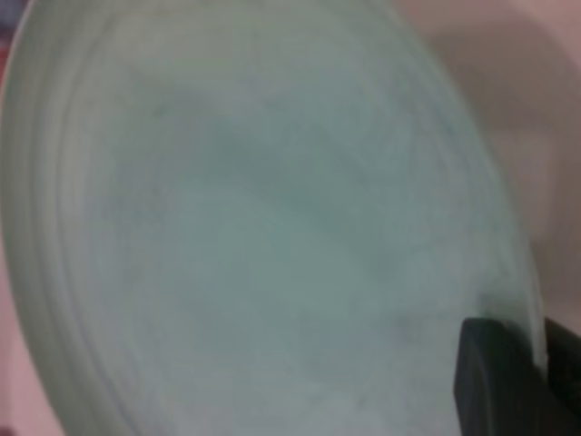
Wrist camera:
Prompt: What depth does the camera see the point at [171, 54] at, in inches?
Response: It's roughly 6.5 inches from the lens.

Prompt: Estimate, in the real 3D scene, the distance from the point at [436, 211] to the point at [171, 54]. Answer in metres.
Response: About 0.091 metres.

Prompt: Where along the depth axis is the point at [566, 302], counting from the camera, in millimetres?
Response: 141 millimetres, roughly.

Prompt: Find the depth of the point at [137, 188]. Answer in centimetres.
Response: 19.1 centimetres or so.

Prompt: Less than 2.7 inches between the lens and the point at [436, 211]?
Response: No.

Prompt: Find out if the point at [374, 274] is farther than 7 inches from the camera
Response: No.

